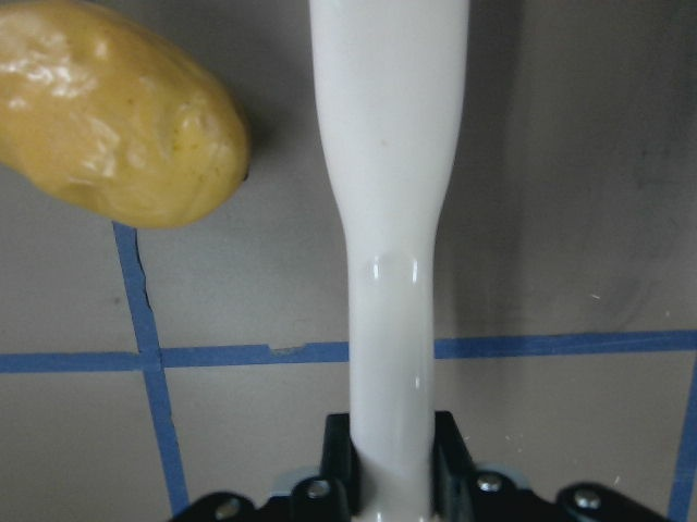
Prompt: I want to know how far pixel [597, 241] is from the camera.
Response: 203 mm

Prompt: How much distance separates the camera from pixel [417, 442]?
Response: 130 mm

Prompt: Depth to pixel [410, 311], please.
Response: 127 mm

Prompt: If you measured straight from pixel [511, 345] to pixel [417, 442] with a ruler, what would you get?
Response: 104 mm

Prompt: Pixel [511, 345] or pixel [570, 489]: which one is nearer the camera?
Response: pixel [570, 489]

